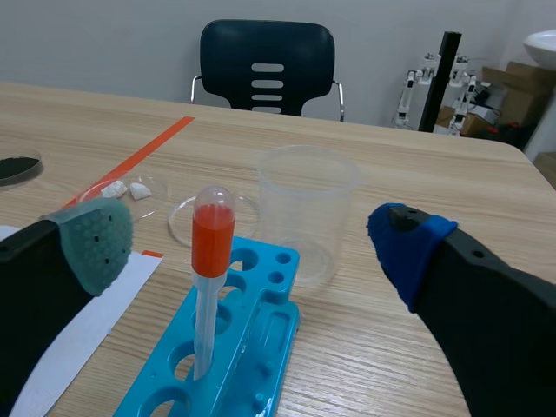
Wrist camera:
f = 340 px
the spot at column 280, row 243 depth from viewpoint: 0.257 m.
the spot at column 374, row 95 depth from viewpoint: 1.671 m.
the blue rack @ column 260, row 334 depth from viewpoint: 0.225 m.
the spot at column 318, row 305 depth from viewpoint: 0.266 m.
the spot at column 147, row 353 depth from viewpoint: 0.224 m.
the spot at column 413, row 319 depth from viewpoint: 0.259 m.
